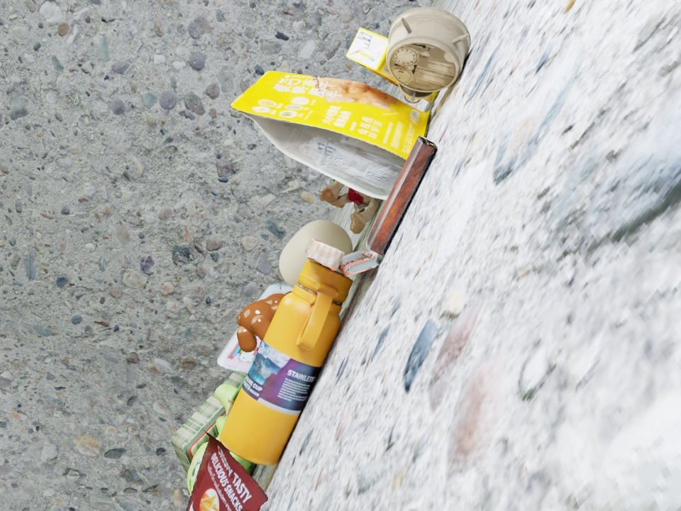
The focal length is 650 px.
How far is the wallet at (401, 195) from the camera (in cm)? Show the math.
Edge pixels: (429, 140), (372, 251)
Actual size ≈ 13.1 cm
Apparent size = √((429 - 372)² + (251 - 140)²) = 125 px
Depth = focal length × actual size / apparent size = 650 × 13.1 / 125 = 68.1 cm
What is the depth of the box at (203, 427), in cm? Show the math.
Edge pixels: (243, 373), (181, 464)
Actual size ≈ 19.6 cm
Apparent size = √((243 - 181)² + (464 - 373)²) = 110 px
Depth = focal length × actual size / apparent size = 650 × 19.6 / 110 = 115.8 cm
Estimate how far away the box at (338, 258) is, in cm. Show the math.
Edge pixels: (306, 251), (378, 266)
Actual size ≈ 8.4 cm
Apparent size = √((378 - 306)² + (266 - 251)²) = 74 px
Depth = focal length × actual size / apparent size = 650 × 8.4 / 74 = 73.8 cm
